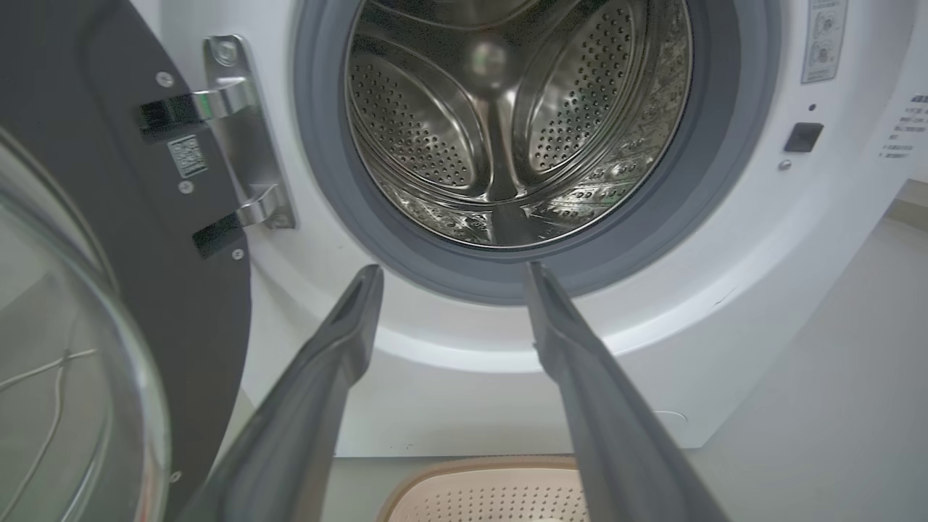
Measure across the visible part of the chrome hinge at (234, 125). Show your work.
Physical span: about 12.4 cm
Edge pixels: (209, 37), (263, 222)
Span in pixels = sqrt((263 - 209)^2 + (222 - 37)^2) = 193 px
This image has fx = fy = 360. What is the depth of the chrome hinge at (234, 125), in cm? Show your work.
Distance from the camera = focal length * physical span / span in pixels = 360 * 12.4 / 193 = 23.1 cm
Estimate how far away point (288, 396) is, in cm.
6.9
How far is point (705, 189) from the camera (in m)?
0.29
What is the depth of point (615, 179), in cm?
59.4
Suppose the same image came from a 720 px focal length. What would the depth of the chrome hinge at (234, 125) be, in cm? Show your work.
Distance from the camera = focal length * physical span / span in pixels = 720 * 12.4 / 193 = 46.3 cm
